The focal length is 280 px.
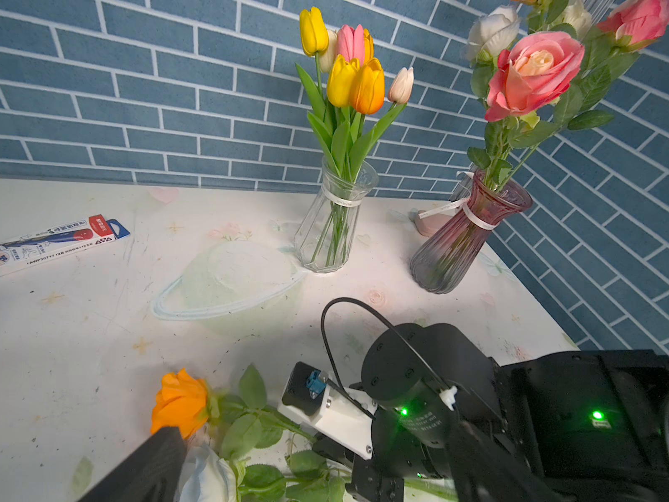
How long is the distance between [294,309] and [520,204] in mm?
394

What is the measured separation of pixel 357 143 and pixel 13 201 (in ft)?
1.736

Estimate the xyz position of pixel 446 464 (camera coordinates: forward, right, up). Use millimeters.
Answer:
(196, 79, -141)

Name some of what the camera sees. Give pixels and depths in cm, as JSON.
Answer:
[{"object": "white rose", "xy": [203, 476], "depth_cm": 24.2}, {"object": "orange rose", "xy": [180, 404], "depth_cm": 26.1}, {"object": "pencil box", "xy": [30, 250], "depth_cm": 35.9}]

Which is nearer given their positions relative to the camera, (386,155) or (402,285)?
(402,285)

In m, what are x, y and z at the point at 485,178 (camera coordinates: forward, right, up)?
(0.460, 0.231, 0.102)

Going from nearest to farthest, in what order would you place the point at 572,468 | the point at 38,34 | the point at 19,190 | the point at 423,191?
the point at 572,468 < the point at 38,34 < the point at 19,190 < the point at 423,191

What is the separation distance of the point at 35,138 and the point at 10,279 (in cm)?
24.1

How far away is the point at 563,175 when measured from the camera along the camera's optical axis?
27.67 inches

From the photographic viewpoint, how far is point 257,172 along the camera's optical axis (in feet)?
2.068

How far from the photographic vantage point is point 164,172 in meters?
0.553

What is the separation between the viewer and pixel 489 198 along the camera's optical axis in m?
0.463

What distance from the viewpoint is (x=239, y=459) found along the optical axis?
282 mm

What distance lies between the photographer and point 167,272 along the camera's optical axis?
1.369 feet

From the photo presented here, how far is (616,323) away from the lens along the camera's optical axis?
62.1 centimetres

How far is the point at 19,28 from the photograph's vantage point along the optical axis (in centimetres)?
35.8

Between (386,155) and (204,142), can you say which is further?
(386,155)

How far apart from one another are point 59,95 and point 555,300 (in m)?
1.059
